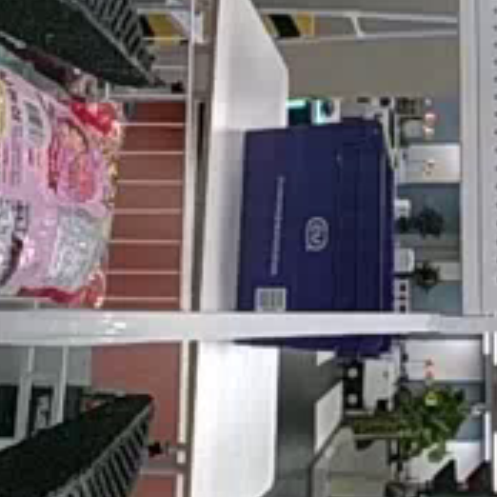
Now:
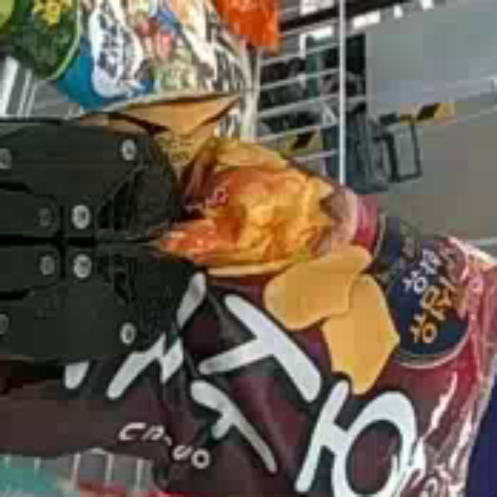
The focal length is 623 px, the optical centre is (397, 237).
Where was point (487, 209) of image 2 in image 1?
out of view
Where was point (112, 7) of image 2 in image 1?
out of view
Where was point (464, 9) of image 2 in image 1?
out of view
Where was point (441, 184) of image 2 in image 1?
out of view
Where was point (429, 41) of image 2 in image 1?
out of view
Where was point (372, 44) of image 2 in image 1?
out of view
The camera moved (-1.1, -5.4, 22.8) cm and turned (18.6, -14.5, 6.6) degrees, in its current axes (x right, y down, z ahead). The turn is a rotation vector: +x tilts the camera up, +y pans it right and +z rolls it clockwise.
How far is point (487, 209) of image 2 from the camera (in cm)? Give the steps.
In image 1: out of view, so can't triangulate
Estimated depth ≈ 230.3 cm
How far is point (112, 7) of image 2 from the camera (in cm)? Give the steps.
In image 1: out of view, so can't triangulate
Estimated depth ≈ 33.0 cm
